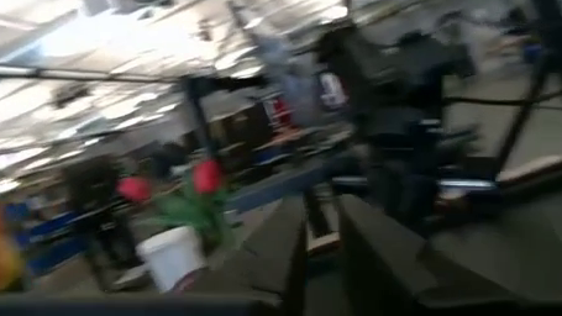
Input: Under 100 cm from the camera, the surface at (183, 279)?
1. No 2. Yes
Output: 1.
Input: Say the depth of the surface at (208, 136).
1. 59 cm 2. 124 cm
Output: 2.
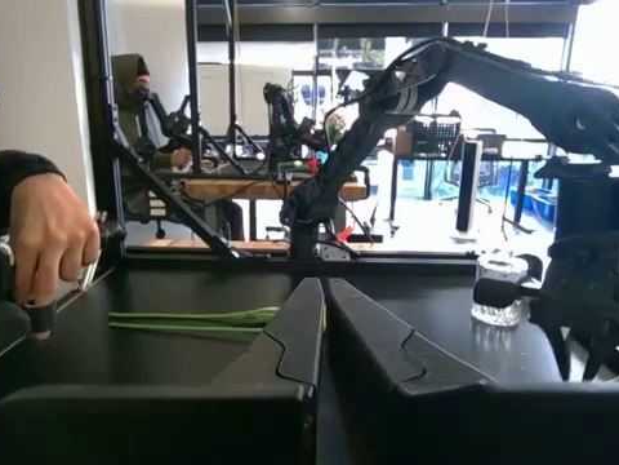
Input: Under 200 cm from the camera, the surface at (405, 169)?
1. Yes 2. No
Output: 2.
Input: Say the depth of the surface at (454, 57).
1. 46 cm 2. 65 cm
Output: 1.
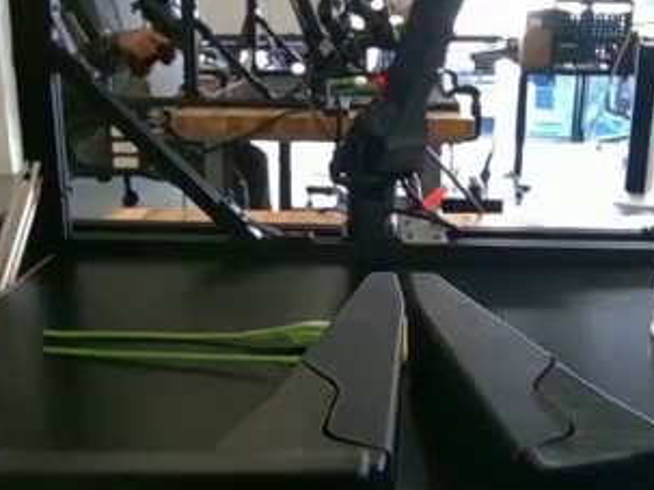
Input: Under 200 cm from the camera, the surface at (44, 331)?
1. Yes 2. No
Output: 1.
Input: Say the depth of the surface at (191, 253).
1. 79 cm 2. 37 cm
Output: 1.
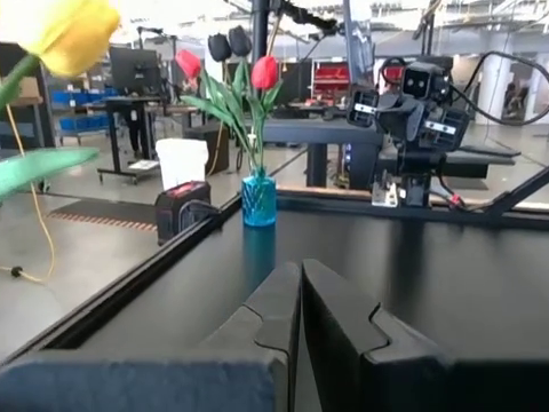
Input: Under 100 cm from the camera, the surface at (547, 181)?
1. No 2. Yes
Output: 2.
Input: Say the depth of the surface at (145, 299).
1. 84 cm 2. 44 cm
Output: 2.
